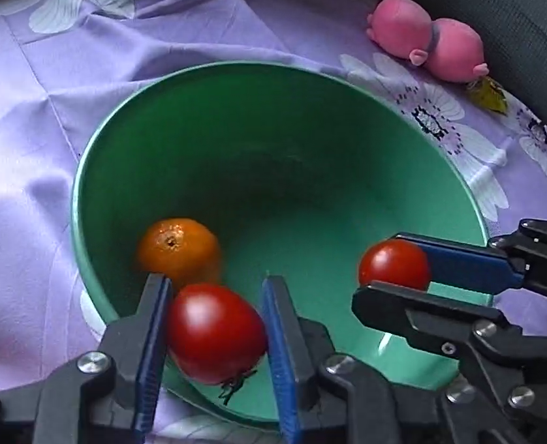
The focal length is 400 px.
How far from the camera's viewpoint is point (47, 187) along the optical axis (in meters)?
0.21

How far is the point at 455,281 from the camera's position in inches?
6.02

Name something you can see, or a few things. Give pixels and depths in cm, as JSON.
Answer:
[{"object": "red tomato", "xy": [217, 332], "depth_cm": 10.1}, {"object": "pink plush toy", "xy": [429, 39], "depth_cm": 47.5}, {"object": "green bowl", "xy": [350, 153], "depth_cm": 27.5}]

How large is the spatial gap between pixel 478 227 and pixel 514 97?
52.3cm

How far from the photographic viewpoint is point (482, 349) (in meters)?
0.10

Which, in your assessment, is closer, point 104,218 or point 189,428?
point 189,428

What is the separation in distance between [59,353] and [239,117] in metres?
0.18

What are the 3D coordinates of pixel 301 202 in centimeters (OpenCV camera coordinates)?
(2.0, -1.3, 27.6)

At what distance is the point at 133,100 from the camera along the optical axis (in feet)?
0.61

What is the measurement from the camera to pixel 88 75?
11.38 inches

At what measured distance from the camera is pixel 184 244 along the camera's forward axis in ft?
0.62

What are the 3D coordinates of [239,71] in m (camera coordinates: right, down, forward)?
(-0.019, -0.092, 0.234)

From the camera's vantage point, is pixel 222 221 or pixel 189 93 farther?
pixel 222 221

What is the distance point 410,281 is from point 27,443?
13.1 cm

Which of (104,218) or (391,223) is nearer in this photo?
(104,218)

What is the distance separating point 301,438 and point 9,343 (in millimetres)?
164

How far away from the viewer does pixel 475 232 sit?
0.20 metres

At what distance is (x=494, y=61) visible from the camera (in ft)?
1.85
